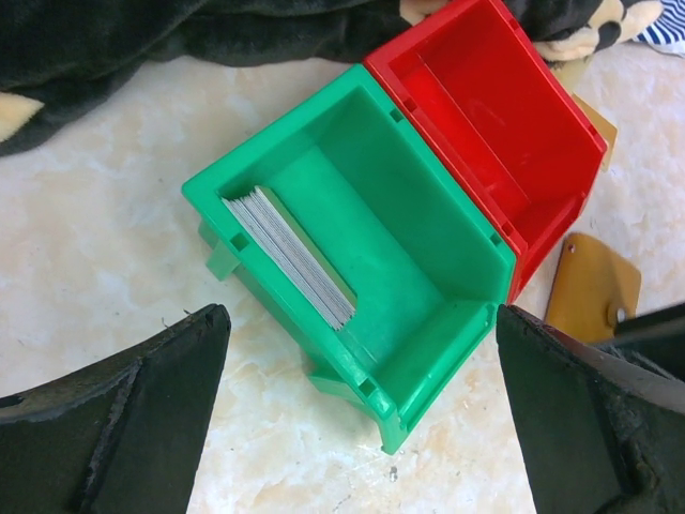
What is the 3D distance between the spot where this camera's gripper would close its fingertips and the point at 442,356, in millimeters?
139

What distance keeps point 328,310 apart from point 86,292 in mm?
130

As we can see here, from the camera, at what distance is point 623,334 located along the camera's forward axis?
1.055 ft

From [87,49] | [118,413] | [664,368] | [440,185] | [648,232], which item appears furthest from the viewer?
[648,232]

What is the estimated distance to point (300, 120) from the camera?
230 mm

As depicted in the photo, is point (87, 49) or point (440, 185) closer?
point (87, 49)

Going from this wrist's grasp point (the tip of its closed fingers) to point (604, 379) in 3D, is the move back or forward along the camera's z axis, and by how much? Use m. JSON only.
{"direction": "back", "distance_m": 0.064}

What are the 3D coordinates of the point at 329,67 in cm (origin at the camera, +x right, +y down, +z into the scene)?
(-0.9, -13.5, 33.1)

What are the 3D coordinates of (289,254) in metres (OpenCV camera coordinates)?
(-0.027, -0.001, 0.239)

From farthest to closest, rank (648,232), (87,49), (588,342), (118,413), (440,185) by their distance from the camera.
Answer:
(648,232) > (588,342) > (440,185) > (87,49) > (118,413)

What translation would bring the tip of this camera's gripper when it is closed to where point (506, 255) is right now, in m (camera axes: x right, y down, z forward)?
(0.087, -0.020, 0.110)

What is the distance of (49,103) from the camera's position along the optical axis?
0.776ft

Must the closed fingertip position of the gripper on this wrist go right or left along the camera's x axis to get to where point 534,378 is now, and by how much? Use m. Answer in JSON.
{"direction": "right", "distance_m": 0.043}

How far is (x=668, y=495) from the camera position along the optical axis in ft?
0.207

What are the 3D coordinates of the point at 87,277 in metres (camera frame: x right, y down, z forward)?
(-0.137, 0.011, 0.253)

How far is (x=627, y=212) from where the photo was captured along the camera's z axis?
419 millimetres

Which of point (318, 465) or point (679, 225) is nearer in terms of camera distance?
point (318, 465)

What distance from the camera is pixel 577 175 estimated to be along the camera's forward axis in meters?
0.330

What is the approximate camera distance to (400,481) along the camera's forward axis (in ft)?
0.964

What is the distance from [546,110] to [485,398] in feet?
0.680

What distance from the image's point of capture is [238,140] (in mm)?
298

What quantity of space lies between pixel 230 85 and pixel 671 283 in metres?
0.427

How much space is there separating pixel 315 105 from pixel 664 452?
21.0cm

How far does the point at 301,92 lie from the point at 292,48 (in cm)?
2.9

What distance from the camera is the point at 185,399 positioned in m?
0.115

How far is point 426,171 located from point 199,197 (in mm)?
121

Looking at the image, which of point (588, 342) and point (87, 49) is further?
point (588, 342)
